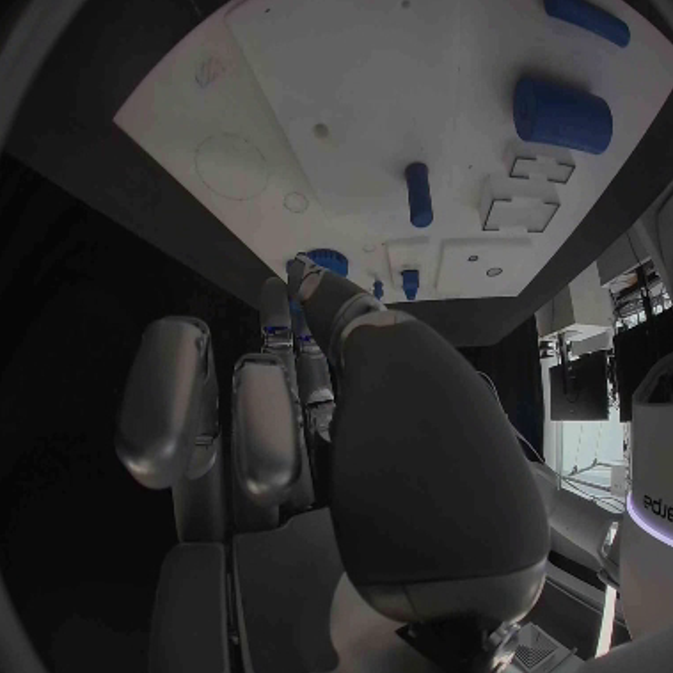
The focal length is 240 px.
Point 540,254 is how far from the camera, in inches? Round it. Tell me briefly. Answer: Point 540,254 sits 9 in from the camera.
Hey, which is nearer the camera, point 354,160 or point 238,286? Tell me briefly. Answer: Checking point 354,160 against point 238,286, the one with less depth is point 354,160.
depth of point 567,407
[inches] Round it. Tell me briefly. Answer: In camera coordinates, point 567,407 has a depth of 48 in.
How far from point 540,254 is point 238,286, in inches? Round it. Tell me briefly. Answer: The actual distance between point 238,286 and point 540,254 is close to 17 in.
Give the 3D distance separating point 553,407 and point 444,162. [inches] Round it. Tell me briefly. Answer: The direct distance between point 553,407 and point 444,162 works out to 82 in.
Along the viewing direction, how far away is point 444,162, in inches? Round it. Tell me briefly. Answer: The range from the camera to point 444,162 is 6 in.
